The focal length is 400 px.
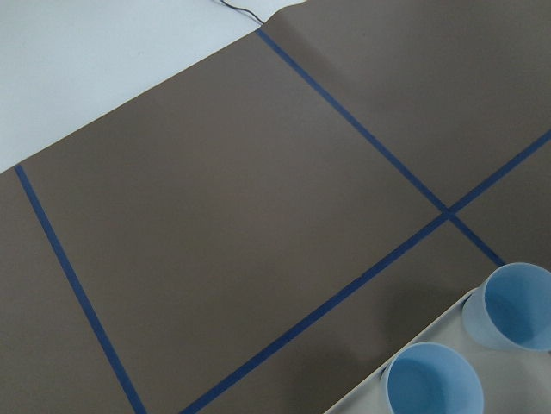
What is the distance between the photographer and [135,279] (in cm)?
46.3

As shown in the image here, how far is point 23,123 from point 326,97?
532mm

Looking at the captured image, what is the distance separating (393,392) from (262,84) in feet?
1.382

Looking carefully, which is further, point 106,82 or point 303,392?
point 106,82

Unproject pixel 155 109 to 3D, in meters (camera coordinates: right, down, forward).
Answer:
(-0.170, -0.141, 0.565)

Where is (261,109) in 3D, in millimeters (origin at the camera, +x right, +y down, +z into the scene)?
(-20, -137, 553)

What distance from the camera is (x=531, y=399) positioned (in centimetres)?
38.5

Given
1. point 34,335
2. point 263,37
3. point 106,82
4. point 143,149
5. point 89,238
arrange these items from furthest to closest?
point 106,82
point 263,37
point 143,149
point 89,238
point 34,335

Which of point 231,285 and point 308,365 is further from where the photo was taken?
point 231,285

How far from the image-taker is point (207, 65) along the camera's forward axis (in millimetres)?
592

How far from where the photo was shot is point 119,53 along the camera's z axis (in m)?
0.759

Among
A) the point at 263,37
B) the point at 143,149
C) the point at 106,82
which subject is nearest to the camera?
the point at 143,149

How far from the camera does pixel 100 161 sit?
534 mm

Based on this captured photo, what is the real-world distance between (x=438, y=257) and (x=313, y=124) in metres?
0.230

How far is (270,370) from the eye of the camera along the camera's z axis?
1.354 feet

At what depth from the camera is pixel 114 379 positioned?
0.418m

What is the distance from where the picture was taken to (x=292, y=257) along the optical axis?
46.2cm

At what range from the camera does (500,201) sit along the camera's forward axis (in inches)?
18.69

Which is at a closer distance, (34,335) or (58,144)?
(34,335)

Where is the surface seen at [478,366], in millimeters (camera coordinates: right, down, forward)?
(203, 157, 400)

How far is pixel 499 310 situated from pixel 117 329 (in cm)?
40.8

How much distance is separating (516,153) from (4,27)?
96.1 cm

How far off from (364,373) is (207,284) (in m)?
0.193
